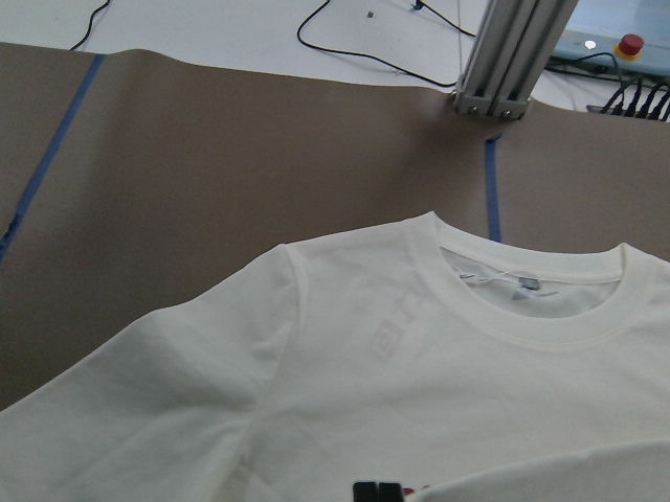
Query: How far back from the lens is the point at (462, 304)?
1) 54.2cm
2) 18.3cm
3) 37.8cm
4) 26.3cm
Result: 3) 37.8cm
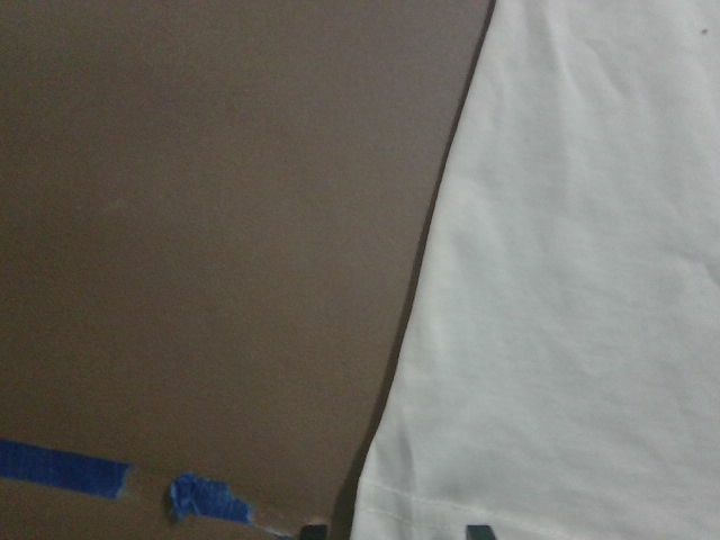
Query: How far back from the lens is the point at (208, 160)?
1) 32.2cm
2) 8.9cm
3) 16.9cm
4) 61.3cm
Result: 3) 16.9cm
